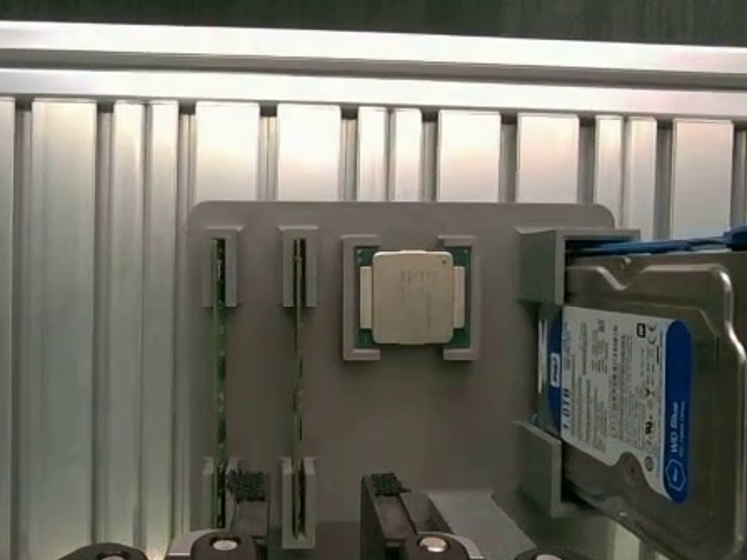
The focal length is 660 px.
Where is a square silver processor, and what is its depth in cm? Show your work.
Position in the image: (414, 280)
Edges: (413, 250), (413, 344)
Span in the image = 344 - 250 = 94 px
Physical span ≈ 4.3 cm
Distance from the camera = focal length × physical span / span in the image = 660 × 4.3 / 94 = 30.2 cm
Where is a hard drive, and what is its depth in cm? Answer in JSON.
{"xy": [684, 422], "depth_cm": 20.5}
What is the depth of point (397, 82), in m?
0.32
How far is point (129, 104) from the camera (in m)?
0.32
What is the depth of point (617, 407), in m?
0.24
